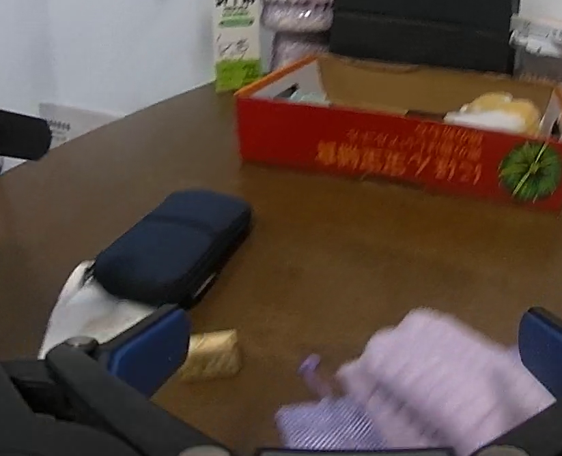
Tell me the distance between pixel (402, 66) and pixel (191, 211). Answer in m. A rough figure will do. 0.39 m
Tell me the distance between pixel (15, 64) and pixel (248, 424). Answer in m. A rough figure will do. 1.50 m
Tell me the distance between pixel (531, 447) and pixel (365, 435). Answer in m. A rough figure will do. 0.18 m
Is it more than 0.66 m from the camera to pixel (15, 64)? Yes
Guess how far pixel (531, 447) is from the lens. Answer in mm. 57 mm
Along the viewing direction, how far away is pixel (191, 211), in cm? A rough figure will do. 37 cm
